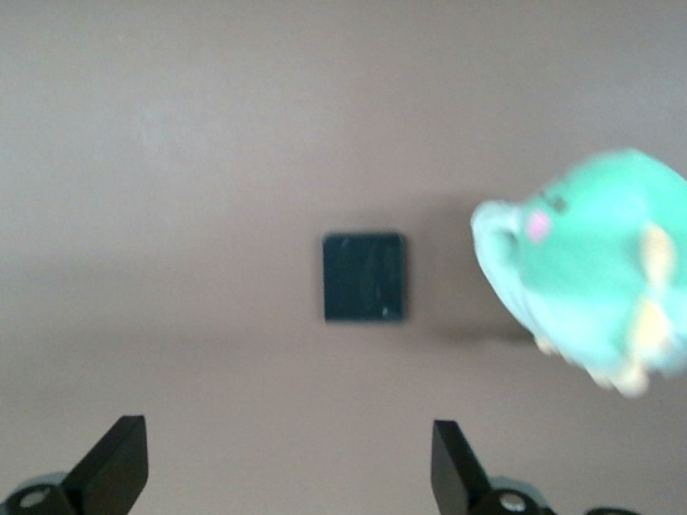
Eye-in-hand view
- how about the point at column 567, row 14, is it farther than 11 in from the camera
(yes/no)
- Yes.
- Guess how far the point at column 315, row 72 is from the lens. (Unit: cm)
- Around 42.5 cm.
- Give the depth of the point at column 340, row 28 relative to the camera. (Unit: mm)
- Around 416 mm.
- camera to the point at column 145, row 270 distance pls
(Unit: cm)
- Around 47.4 cm.
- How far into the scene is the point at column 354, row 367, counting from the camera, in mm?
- Around 465 mm.
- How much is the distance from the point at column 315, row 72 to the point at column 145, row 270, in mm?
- Around 251 mm.
